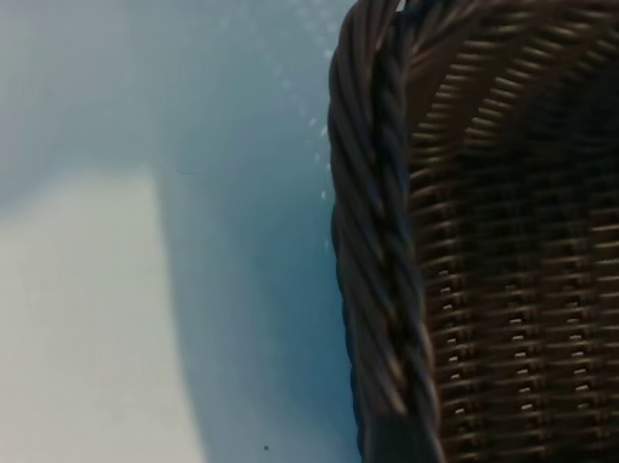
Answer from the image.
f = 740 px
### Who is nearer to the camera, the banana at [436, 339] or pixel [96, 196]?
not in this picture

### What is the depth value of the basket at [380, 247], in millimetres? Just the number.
147

